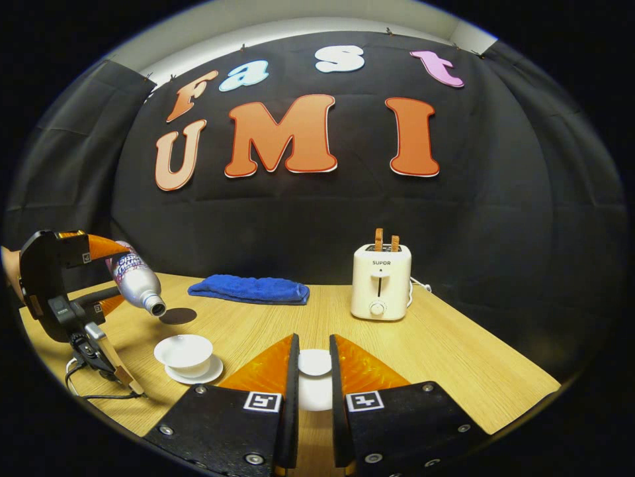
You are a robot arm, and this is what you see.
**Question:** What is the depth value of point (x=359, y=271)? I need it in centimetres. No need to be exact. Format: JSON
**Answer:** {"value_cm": 42}

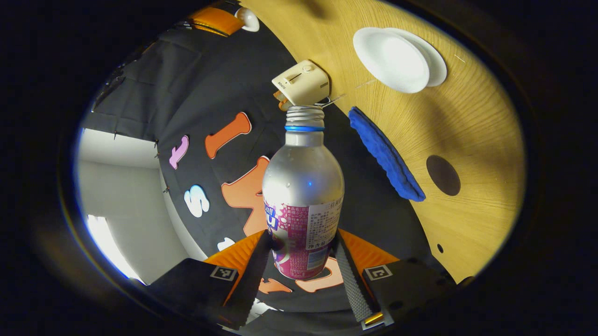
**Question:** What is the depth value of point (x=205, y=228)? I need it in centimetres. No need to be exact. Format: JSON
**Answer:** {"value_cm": 71}

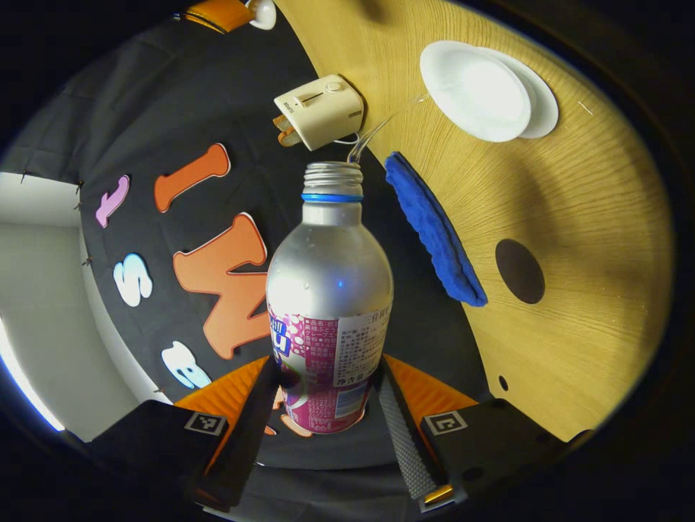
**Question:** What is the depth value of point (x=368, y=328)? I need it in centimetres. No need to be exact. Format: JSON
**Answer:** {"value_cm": 10}

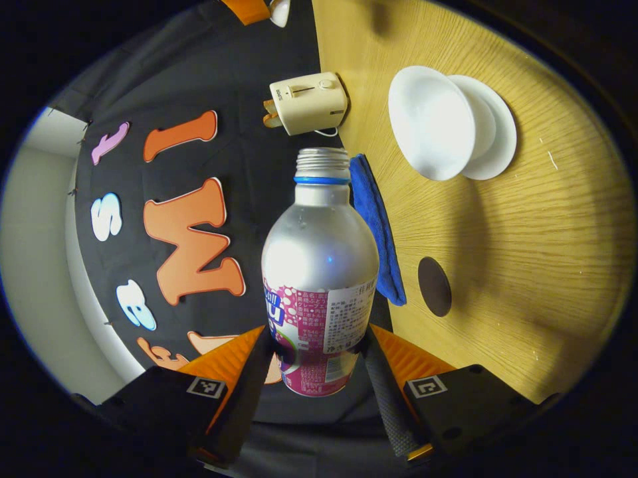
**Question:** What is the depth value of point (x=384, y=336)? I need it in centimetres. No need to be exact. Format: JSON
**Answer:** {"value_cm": 11}

